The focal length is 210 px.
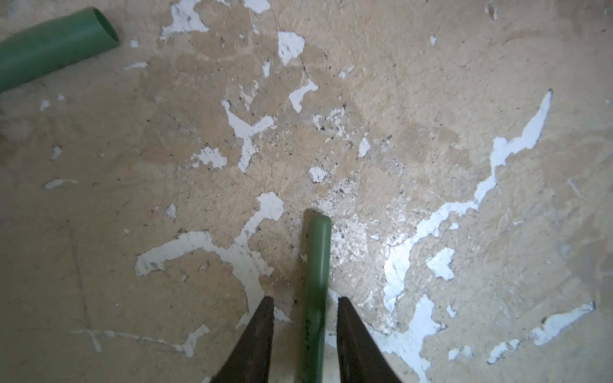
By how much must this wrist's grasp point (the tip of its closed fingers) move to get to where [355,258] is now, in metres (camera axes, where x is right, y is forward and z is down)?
(0.026, 0.013, -0.019)

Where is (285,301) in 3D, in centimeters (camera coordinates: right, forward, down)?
(-0.9, 10.3, 5.0)

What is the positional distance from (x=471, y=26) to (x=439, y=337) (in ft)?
0.50

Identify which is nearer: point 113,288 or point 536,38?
point 113,288

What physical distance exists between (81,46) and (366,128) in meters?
0.13

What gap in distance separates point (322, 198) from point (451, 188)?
0.224 ft

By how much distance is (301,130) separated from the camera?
0.10 metres

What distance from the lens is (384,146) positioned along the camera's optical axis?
0.11 m

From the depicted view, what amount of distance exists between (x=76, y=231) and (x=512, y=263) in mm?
214

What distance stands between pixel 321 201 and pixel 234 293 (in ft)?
0.19

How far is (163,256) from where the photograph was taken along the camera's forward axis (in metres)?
0.10

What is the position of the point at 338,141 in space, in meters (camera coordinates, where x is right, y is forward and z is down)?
(0.017, 0.106, -0.022)

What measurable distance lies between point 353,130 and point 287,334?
0.323ft

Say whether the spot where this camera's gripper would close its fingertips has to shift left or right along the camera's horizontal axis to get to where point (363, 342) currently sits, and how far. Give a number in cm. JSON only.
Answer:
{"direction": "right", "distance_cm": 1.9}

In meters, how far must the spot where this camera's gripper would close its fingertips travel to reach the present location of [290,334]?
0.02

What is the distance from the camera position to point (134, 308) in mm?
97

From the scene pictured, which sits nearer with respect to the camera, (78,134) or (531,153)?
(78,134)

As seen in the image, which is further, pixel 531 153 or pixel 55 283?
pixel 531 153

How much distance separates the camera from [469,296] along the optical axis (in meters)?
0.11

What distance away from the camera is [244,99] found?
102mm

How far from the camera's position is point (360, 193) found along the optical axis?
10.7 centimetres

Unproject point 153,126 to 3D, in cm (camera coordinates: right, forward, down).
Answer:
(-7.0, 9.8, -2.7)

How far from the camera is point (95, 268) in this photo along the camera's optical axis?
95mm

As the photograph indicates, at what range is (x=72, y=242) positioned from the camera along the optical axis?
3.72 inches

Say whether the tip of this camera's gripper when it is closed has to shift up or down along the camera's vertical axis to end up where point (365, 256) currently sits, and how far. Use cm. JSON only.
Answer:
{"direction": "up", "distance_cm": 1.9}
